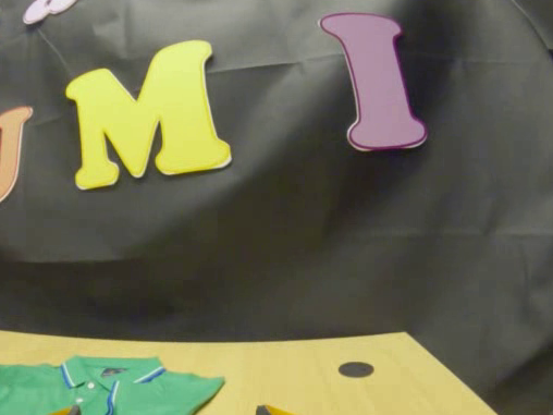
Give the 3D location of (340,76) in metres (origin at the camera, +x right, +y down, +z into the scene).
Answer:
(0.127, -0.260, 0.573)

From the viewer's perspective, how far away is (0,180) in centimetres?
64.6

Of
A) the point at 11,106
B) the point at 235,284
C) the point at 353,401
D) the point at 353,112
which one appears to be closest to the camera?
the point at 353,401

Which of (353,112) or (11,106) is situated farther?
(11,106)

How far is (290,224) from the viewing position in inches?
24.12

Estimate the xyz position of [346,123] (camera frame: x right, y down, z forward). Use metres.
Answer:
(0.127, -0.163, 0.580)

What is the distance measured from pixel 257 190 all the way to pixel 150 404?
1.371 ft

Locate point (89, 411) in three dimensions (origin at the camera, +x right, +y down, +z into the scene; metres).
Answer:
(-0.212, 0.280, 0.309)

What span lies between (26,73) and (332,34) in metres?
0.752

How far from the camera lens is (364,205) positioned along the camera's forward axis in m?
0.599

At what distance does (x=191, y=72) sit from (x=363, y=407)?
68.0 cm

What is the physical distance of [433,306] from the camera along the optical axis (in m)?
0.587

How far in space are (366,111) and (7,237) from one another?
815mm

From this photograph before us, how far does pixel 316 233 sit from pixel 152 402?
0.406 metres

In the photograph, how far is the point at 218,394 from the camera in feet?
1.296

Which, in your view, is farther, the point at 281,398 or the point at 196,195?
the point at 196,195

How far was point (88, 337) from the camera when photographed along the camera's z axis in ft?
2.104

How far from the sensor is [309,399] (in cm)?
38.5

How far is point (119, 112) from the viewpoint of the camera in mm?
636

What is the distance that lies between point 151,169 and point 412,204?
1.568 feet

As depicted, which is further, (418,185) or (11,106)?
(11,106)

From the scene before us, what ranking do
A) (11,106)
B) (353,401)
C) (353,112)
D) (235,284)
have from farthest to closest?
(11,106), (235,284), (353,112), (353,401)

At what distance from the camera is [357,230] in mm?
606
